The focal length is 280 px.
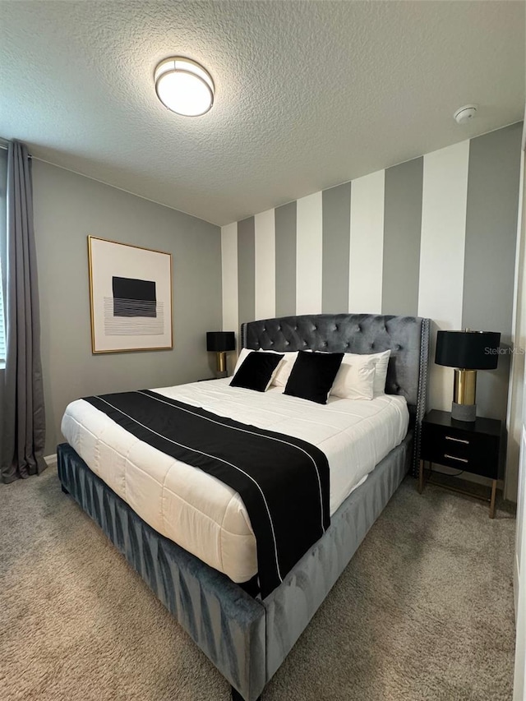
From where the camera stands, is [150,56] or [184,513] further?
[150,56]

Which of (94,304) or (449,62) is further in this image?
(94,304)

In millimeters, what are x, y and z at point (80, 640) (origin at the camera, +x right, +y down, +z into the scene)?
(-758, 1207, 1164)

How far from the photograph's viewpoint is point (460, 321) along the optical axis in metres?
2.31

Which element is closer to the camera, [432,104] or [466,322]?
[432,104]

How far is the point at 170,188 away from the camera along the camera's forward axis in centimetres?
298

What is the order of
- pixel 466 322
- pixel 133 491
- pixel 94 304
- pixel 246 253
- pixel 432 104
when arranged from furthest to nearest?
pixel 246 253 → pixel 94 304 → pixel 466 322 → pixel 432 104 → pixel 133 491

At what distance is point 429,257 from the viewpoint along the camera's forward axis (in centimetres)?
243

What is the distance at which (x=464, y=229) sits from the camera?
2244 millimetres

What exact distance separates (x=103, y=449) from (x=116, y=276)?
2.09 meters

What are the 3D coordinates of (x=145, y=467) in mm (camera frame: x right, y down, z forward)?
(-523, 521, 1248)

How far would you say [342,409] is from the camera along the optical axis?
1996 mm

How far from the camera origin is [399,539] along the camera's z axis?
1700mm

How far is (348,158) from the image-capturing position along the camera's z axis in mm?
2445

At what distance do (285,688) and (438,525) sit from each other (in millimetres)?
1342

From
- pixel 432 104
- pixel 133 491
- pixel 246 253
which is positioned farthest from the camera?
pixel 246 253

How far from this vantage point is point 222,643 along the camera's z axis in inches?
37.7

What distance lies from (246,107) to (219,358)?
107 inches

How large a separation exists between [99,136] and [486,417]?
373 cm

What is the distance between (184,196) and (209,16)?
195 cm

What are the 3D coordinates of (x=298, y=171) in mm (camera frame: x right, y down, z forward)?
(340, -1703, 2658)

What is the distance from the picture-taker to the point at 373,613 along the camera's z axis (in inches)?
49.7

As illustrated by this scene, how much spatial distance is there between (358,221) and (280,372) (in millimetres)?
1713
